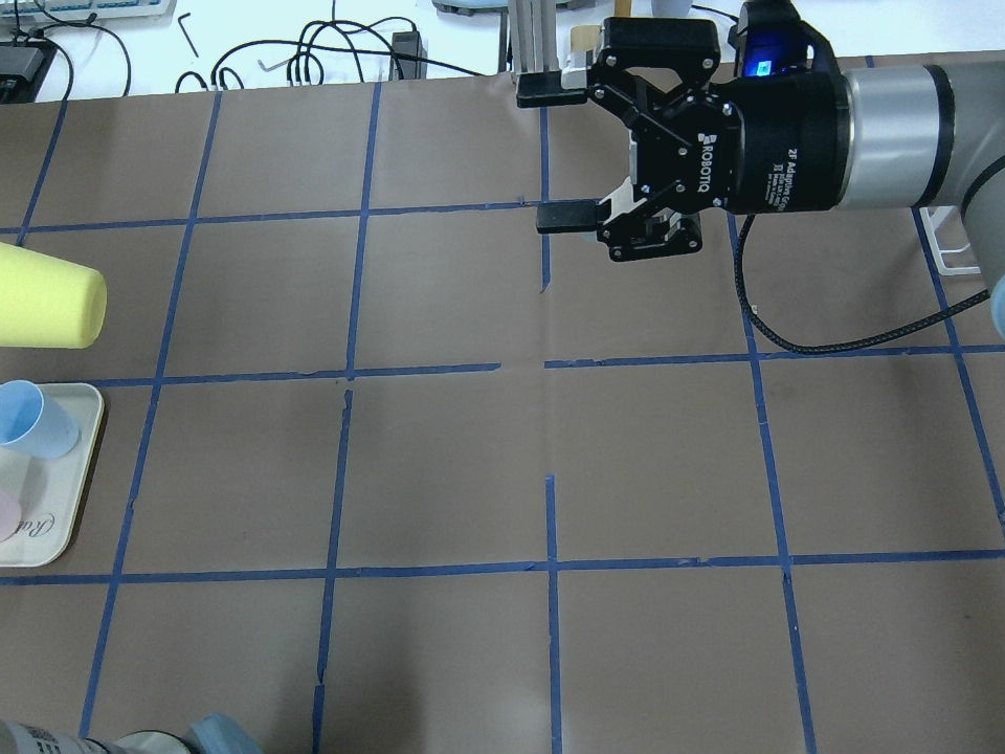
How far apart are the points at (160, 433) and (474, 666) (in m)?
0.47
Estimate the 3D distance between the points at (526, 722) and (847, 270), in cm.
64.6
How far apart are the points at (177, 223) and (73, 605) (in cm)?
50.3
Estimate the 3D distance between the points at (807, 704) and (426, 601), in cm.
39.6
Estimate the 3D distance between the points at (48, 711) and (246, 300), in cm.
50.0
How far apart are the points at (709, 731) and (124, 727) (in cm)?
58.8
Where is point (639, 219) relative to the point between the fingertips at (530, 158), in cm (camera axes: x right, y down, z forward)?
6.6, 3.4, 1.0
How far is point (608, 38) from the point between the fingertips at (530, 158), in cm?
8.8
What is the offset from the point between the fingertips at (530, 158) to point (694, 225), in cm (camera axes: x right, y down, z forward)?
10.3, 3.4, 2.8
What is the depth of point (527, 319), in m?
0.91
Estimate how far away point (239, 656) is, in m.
0.77
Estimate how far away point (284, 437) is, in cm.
86.6
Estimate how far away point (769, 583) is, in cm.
76.8
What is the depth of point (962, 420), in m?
0.83
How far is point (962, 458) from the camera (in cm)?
80.9
